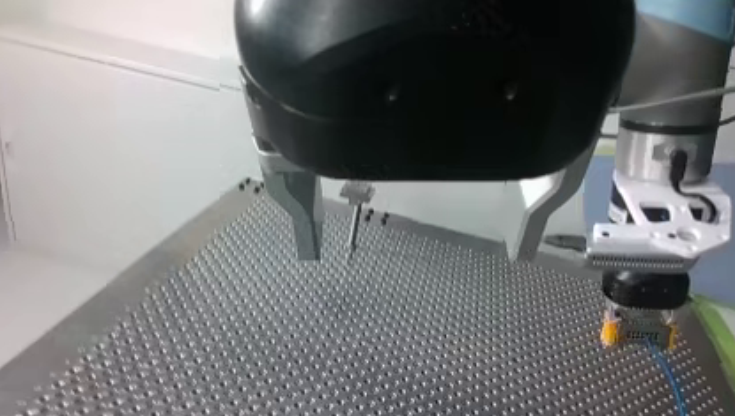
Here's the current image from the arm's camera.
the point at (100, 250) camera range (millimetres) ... 1789
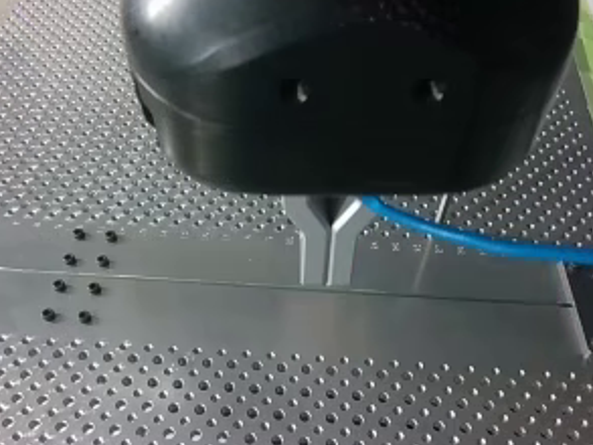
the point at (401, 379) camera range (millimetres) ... 486
